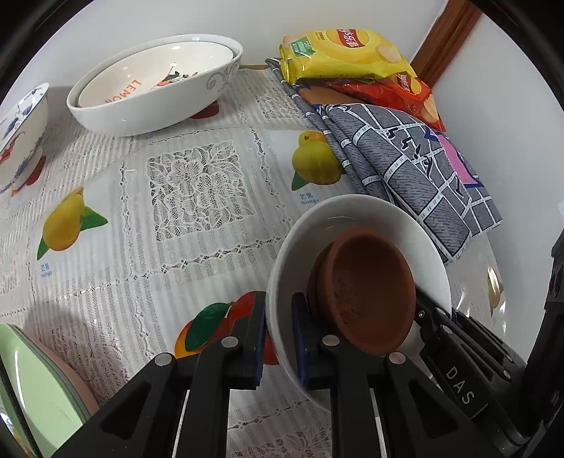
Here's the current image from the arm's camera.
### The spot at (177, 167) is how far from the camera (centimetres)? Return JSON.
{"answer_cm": 16.1}

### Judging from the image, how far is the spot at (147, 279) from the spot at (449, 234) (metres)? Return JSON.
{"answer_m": 0.223}

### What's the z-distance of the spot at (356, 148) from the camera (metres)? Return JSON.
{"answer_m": 0.175}

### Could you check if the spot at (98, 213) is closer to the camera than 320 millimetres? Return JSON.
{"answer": true}

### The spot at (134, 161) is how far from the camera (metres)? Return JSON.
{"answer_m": 0.152}

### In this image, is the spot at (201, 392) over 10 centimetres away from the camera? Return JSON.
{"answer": false}

